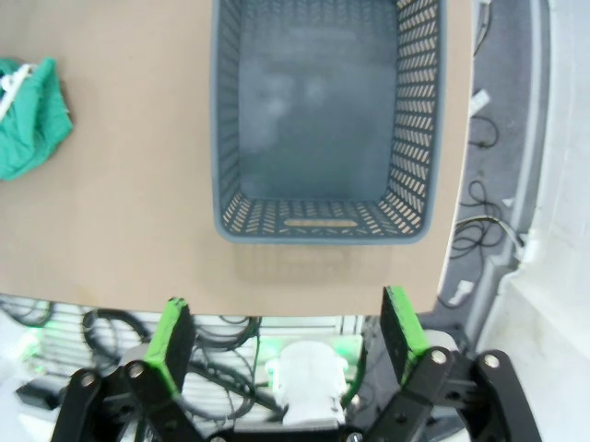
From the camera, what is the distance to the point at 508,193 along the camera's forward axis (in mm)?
1454

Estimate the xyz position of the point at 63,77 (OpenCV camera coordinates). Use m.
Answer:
(-0.356, -0.225, 0.379)

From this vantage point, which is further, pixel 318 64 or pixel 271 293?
pixel 271 293

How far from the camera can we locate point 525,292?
1327 mm

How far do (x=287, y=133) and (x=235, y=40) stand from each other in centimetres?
13.7

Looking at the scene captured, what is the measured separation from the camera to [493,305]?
1.563m

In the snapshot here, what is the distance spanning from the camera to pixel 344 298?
494 mm

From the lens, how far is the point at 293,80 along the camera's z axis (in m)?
0.401

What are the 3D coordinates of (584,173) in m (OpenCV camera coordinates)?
(1.198, -0.225, 1.020)

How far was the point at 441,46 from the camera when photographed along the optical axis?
274 millimetres

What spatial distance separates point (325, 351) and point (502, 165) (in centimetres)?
132.1

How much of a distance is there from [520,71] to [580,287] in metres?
1.054

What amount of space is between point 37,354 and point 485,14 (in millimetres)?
2206

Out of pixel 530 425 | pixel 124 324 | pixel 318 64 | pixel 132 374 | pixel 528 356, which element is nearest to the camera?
pixel 530 425

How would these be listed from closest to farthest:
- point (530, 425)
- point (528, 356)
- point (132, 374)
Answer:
point (530, 425) < point (132, 374) < point (528, 356)

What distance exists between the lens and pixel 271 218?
38.7 cm

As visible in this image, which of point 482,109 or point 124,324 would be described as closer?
point 124,324

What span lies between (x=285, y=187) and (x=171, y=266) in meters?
0.206

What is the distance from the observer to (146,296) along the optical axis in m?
0.486

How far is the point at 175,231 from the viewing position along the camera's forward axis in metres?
0.456

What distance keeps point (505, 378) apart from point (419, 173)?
0.291m

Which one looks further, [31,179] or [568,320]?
[568,320]

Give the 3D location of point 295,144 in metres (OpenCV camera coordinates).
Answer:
(-0.005, -0.108, 0.426)
